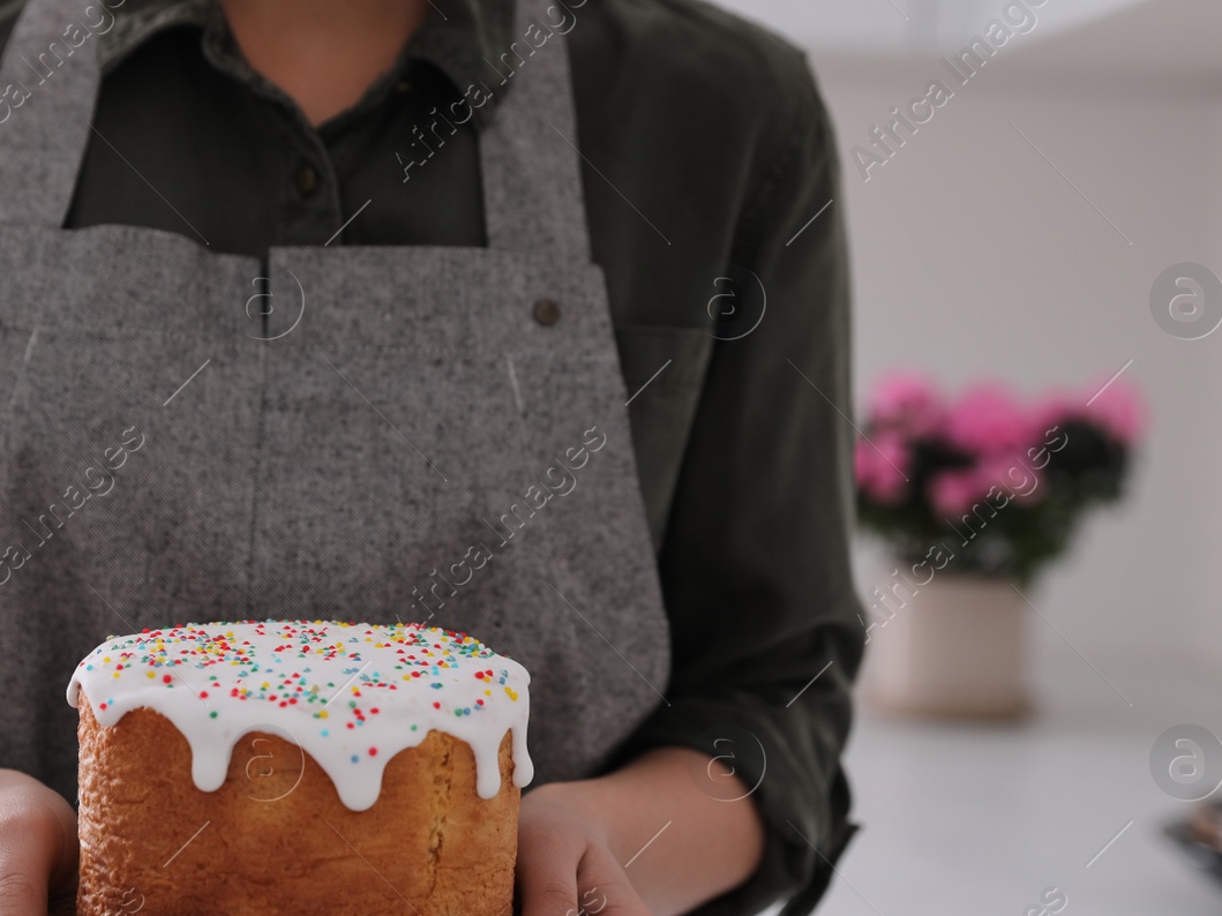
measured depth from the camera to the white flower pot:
204 cm
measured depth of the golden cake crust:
85 cm
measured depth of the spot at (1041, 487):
202 cm
